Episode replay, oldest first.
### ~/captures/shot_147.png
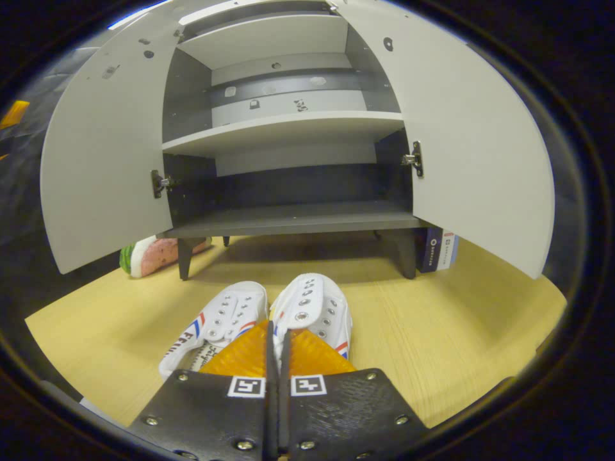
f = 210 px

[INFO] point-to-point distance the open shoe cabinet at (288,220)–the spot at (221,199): 33 centimetres
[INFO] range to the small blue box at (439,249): 37 centimetres
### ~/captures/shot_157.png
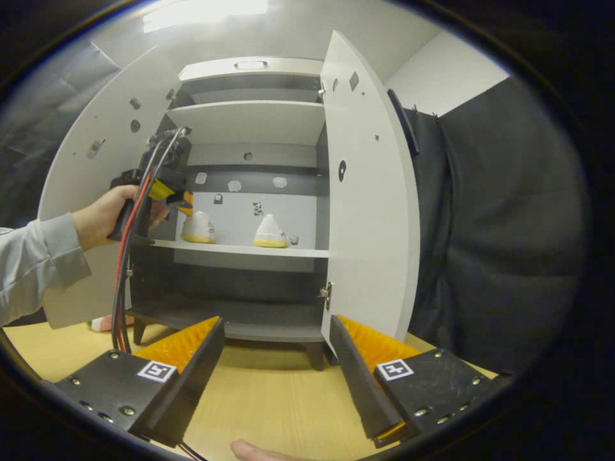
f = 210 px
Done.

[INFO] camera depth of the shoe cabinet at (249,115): 52 centimetres
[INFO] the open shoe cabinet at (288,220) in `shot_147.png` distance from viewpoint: 36 centimetres
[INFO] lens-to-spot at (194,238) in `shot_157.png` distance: 39 centimetres
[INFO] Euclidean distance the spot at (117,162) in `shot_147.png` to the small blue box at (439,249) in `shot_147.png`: 63 centimetres
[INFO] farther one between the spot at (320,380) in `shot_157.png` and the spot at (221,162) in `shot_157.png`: the spot at (221,162) in `shot_157.png`
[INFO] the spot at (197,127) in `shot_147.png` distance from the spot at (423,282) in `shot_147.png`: 70 centimetres
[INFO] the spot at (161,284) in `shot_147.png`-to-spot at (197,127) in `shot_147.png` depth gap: 6 centimetres
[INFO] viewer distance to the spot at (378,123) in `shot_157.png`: 20 centimetres
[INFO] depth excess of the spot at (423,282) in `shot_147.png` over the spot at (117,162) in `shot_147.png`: 15 centimetres
